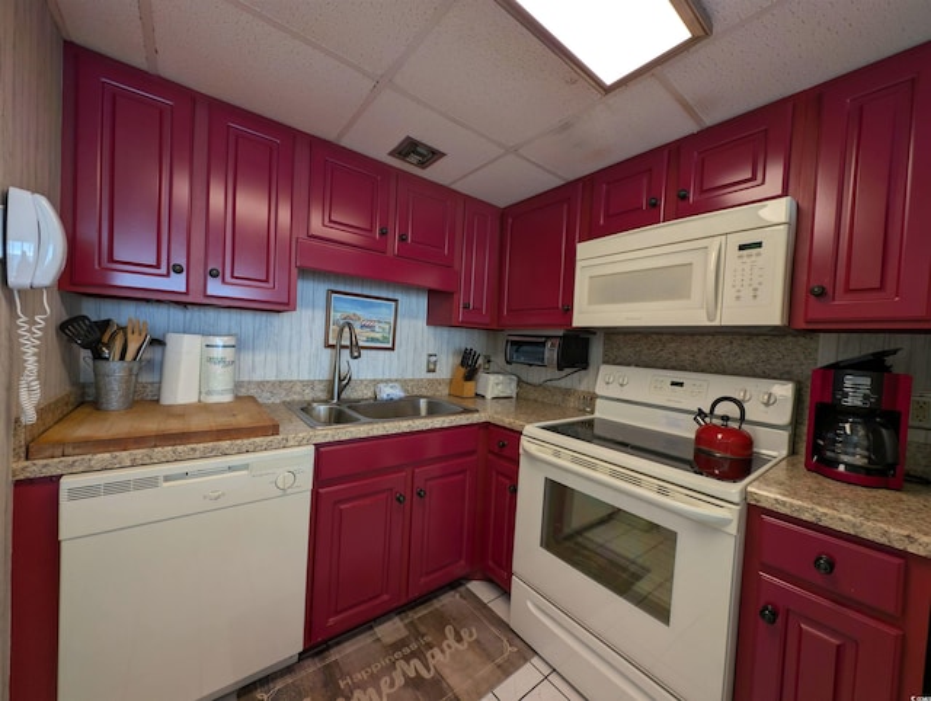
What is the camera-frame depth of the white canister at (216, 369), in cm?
150.4
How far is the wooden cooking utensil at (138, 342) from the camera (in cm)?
131.7
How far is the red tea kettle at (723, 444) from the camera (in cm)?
112.8
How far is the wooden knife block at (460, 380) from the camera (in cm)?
228.9
